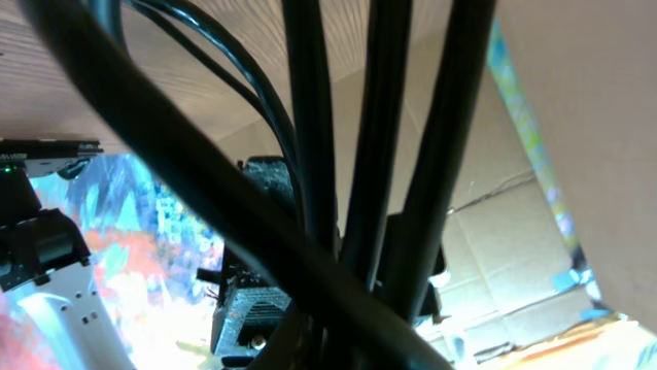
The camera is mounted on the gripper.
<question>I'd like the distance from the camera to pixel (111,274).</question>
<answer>104.4 centimeters</answer>
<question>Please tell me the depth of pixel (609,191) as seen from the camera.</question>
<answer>59.3 centimeters</answer>
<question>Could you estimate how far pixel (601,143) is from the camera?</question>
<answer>55.6 centimeters</answer>
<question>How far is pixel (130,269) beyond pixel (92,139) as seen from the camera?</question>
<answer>52.4 centimeters</answer>
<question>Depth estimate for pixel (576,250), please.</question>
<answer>84.2 centimeters</answer>
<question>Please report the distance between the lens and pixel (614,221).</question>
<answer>61.8 centimeters</answer>
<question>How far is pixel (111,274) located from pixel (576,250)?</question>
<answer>133.1 centimeters</answer>
